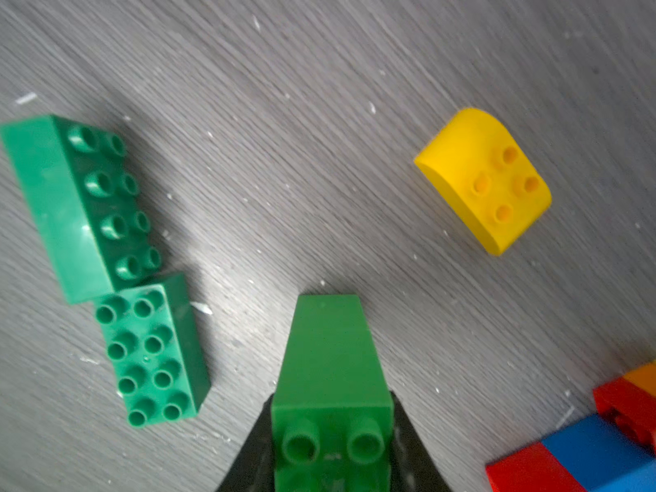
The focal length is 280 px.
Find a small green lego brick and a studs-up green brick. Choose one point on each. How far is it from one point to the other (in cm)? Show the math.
Small green lego brick: at (145, 316), depth ≈ 11.8 cm
Studs-up green brick: at (80, 190), depth ≈ 10.0 cm
Gap in the image plane ≈ 4.8 cm
Depth gap = 11.8 - 10.0 = 1.8 cm
Total distance = √(gap in the image plane² + depth gap²) = √(4.8² + 1.8²) = 5.1 cm
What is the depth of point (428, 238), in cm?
14.2
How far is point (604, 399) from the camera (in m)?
0.156
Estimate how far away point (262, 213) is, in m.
0.135
